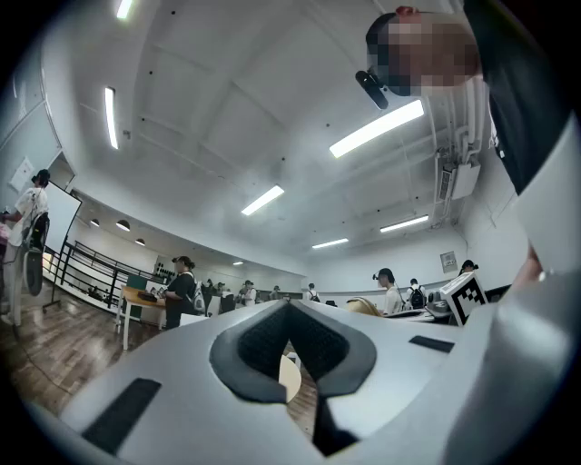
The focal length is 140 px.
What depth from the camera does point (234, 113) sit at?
187.5cm

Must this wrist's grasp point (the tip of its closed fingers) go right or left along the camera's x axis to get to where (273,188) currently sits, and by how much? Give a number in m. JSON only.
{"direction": "left", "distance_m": 0.253}

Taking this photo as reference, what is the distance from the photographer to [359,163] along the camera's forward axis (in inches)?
97.39

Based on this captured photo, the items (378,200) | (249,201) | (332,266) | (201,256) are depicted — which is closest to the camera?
(378,200)

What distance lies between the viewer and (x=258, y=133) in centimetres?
221.0

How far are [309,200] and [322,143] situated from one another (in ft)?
5.036

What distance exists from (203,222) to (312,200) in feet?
9.992

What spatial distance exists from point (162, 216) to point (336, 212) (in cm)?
463.4

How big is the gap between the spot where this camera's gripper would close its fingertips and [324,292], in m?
5.980

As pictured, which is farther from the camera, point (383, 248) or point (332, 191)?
point (383, 248)

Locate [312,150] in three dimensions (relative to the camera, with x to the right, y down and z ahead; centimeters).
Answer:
(47.1, -159.7, 241.3)

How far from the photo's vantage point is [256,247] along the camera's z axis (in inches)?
180.60

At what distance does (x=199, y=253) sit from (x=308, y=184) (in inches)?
253.94

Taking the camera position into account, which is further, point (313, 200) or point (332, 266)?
point (332, 266)

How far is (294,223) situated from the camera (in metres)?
4.571

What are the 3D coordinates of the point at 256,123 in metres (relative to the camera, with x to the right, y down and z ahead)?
(-0.573, -1.949, 2.055)

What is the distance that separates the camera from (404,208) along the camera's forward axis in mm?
3170

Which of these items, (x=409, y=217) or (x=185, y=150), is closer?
(x=185, y=150)

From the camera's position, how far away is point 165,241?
17.263 feet

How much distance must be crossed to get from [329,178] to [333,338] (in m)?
3.259

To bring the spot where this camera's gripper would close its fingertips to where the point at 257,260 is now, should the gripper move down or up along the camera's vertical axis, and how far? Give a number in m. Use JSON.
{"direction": "down", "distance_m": 0.879}

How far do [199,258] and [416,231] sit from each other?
9.377 metres

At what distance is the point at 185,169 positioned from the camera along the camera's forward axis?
2.888 metres

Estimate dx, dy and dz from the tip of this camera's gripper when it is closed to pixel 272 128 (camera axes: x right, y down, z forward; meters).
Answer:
(-0.289, -1.927, 2.009)

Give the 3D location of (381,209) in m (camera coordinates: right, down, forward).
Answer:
(2.624, -0.651, 3.407)

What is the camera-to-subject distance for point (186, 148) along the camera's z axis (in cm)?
241.6

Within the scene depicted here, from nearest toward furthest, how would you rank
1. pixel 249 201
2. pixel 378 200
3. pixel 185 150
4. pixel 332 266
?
pixel 185 150 → pixel 378 200 → pixel 249 201 → pixel 332 266
